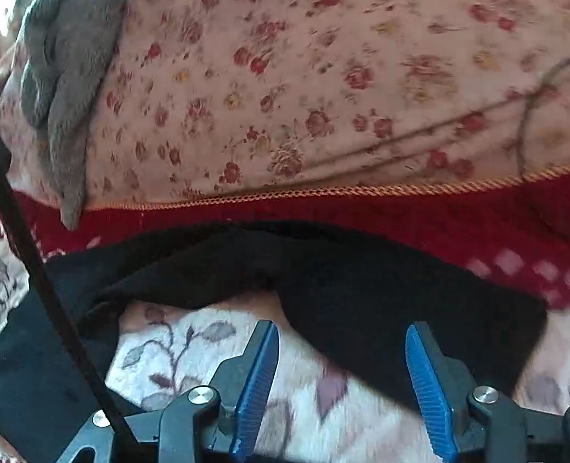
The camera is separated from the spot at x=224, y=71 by 363 millimeters.
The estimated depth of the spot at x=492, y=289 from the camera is 201 millimeters.
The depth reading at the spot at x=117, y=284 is 309 millimeters.
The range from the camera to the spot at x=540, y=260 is 216 millimeters.
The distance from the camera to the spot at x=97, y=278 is 339 millimeters.
